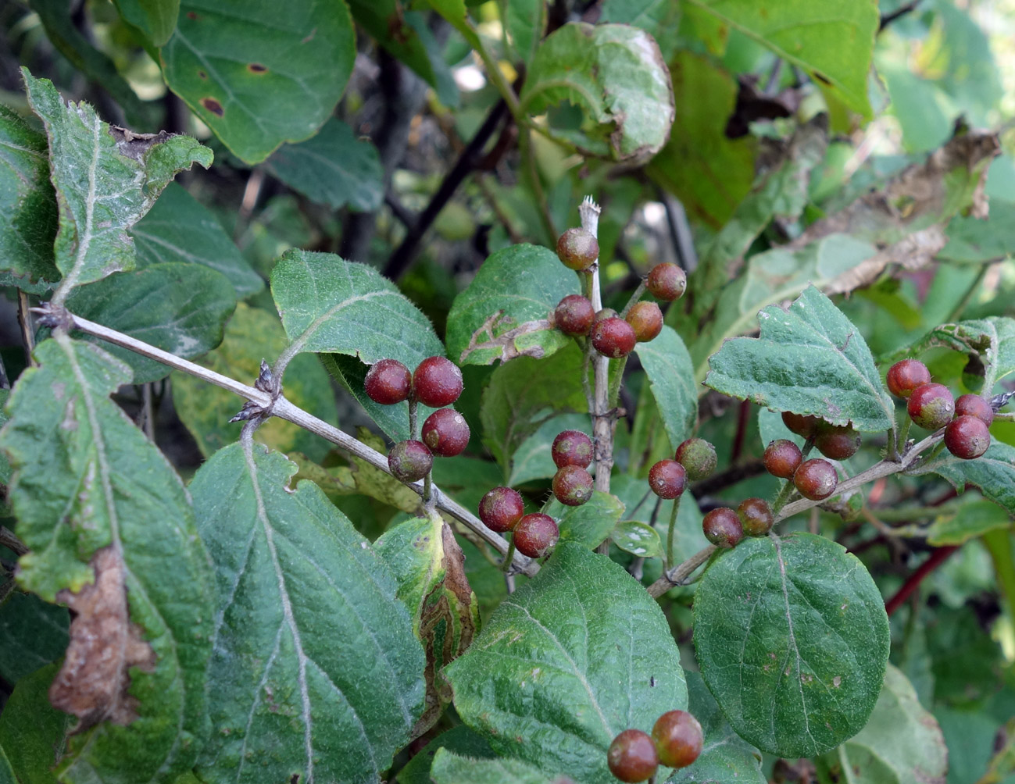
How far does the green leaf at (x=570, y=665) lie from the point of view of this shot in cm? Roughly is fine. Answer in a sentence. The green leaf at (x=570, y=665) sits about 13 centimeters away.
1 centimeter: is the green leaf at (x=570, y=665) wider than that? Yes.
